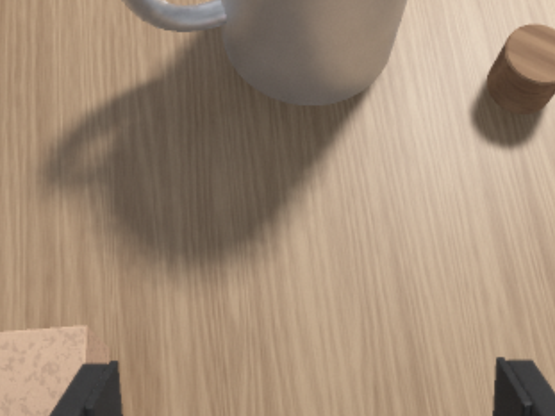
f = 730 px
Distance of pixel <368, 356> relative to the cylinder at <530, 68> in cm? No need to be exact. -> 12 centimetres
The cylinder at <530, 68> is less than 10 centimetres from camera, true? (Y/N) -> N
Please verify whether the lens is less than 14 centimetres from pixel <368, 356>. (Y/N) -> N
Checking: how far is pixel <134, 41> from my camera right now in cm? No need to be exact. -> 30 centimetres
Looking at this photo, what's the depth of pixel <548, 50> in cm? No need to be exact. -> 27 centimetres
